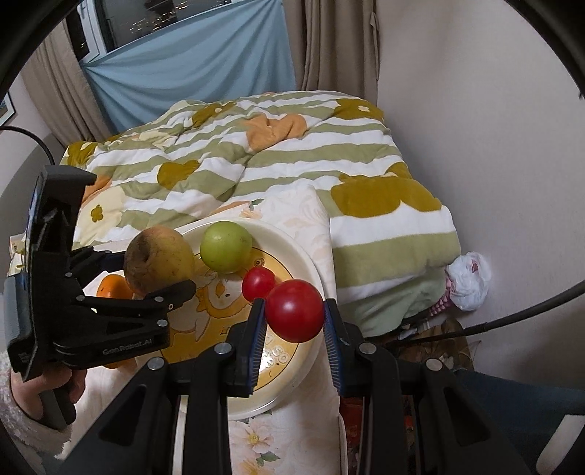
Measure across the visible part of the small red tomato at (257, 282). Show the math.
Physical span ≈ 3.6 cm
Edges: (245, 298), (268, 269)
Apparent span = √((268 - 245)² + (298 - 269)²) = 37 px
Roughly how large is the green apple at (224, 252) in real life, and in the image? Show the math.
Physical span ≈ 5.2 cm
Edges: (221, 274), (230, 221)
Apparent span = √((230 - 221)² + (274 - 221)²) = 54 px
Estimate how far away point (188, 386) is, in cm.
6.0
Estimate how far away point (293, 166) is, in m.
0.612
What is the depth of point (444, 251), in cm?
34.8
